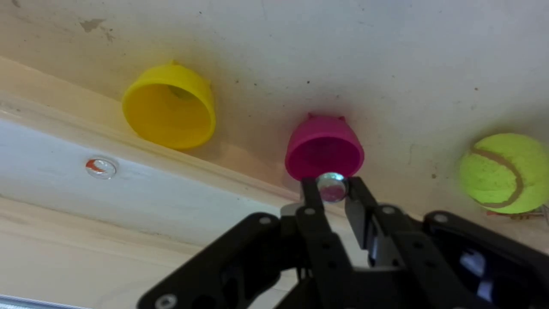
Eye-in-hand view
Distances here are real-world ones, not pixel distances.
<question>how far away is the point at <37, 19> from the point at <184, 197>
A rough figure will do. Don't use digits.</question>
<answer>Fourteen centimetres.</answer>
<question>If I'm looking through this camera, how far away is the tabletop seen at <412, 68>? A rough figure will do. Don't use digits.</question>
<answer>Twenty-two centimetres.</answer>
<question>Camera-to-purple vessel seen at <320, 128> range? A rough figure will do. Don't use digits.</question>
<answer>Twenty-two centimetres.</answer>
